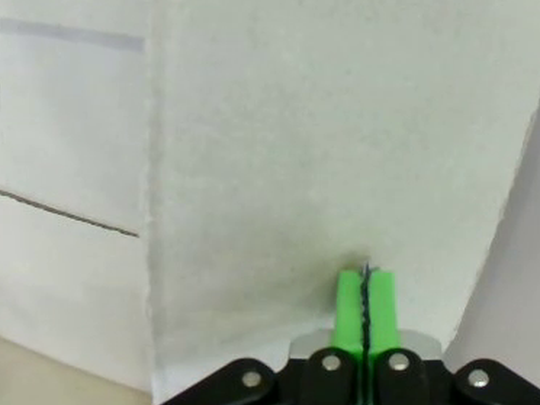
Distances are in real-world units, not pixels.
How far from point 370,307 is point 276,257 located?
27 mm

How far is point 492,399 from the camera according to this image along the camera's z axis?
0.287ft

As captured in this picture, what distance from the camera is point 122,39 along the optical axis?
20.2 centimetres

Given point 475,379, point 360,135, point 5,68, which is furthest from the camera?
point 5,68

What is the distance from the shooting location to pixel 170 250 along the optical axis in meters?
0.129

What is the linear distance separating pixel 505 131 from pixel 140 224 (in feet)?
0.570

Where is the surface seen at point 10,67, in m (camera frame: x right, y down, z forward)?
(-0.124, -0.060, 0.220)

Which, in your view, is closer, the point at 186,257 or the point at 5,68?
the point at 186,257

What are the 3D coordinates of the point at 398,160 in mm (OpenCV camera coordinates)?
(32, -10, 128)

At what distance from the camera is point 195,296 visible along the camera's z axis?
0.140 m

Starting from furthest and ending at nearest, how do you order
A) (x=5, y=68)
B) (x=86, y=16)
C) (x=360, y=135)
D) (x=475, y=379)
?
(x=5, y=68) → (x=86, y=16) → (x=360, y=135) → (x=475, y=379)

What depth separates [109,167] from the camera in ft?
0.765

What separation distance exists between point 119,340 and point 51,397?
6.6 centimetres

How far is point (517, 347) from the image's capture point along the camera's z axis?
9.42 inches

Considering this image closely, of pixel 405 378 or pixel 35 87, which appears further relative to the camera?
pixel 35 87

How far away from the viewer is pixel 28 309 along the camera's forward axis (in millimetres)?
298

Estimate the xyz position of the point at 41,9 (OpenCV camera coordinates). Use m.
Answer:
(-0.102, -0.081, 0.202)

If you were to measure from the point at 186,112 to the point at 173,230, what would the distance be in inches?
1.20

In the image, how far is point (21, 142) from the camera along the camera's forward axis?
239mm

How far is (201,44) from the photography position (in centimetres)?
10.4

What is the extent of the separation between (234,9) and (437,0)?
4.7 cm

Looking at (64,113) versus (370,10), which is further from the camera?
(64,113)

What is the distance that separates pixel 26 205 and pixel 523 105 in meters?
0.238
